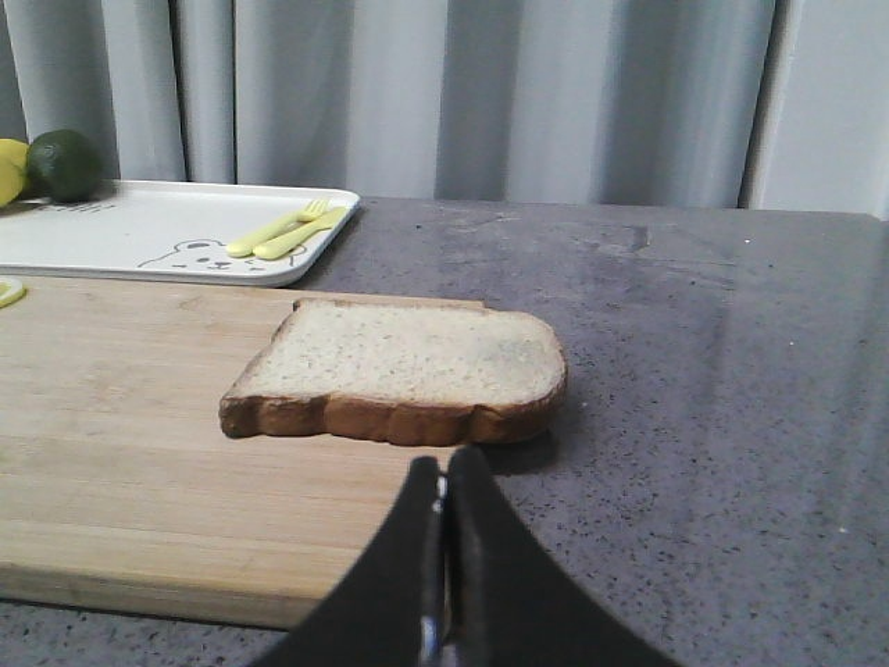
In the gripper's frame, what's the up/down move from the current aim to the wooden cutting board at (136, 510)? Answer in a sentence. Go 7.2cm down.
Which side of the fingers is the wooden cutting board on, and how far over? Answer in a sentence. That's 10.6cm to the left.
Suppose you drive the end effector forward by 3.9cm. Would you still come up short of the wooden cutting board? yes
